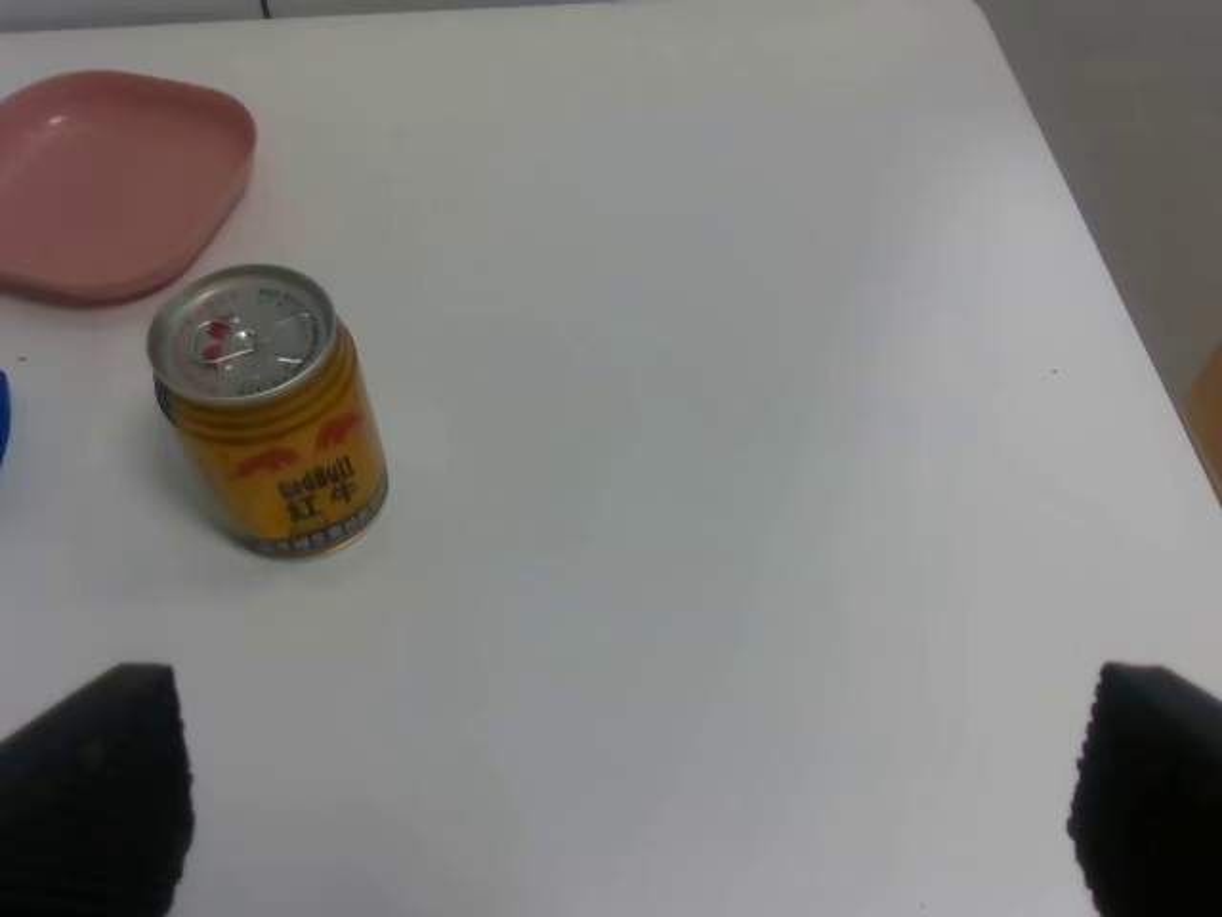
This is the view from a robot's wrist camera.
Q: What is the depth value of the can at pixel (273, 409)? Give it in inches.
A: 14.5
